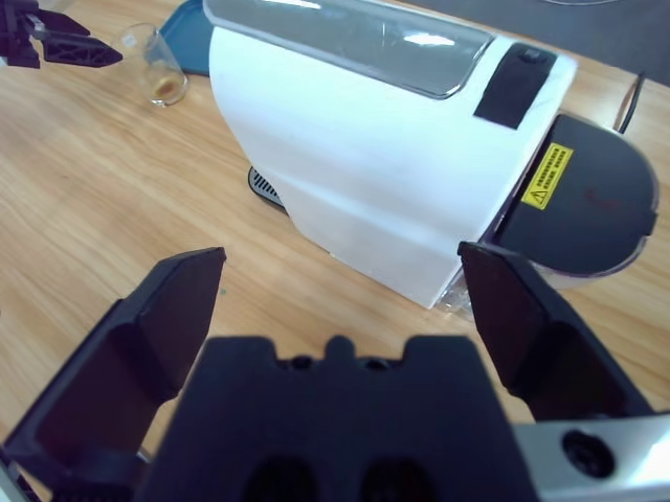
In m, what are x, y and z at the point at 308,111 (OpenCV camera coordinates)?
(-0.019, -0.085, 0.172)

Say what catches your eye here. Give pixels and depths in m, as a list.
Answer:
- coffee machine [356,157]: 0.173 m

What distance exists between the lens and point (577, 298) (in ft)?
1.012

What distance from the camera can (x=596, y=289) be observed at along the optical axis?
310 millimetres

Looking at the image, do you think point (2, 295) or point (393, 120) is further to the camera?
point (2, 295)

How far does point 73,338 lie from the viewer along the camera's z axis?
1.166 feet

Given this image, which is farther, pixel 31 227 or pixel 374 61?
pixel 31 227

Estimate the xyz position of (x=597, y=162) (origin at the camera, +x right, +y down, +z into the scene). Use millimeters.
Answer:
(144, -58, 173)

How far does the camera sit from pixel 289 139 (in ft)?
0.635

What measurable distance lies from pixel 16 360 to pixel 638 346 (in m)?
0.672

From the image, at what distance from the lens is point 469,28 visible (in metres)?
0.151

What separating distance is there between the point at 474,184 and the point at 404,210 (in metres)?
0.047

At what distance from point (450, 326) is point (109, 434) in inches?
11.62

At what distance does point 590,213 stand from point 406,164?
0.102 metres

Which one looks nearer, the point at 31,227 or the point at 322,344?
the point at 322,344

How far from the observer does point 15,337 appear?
1.199ft

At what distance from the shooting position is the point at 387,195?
0.594 feet

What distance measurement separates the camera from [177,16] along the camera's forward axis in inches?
21.13
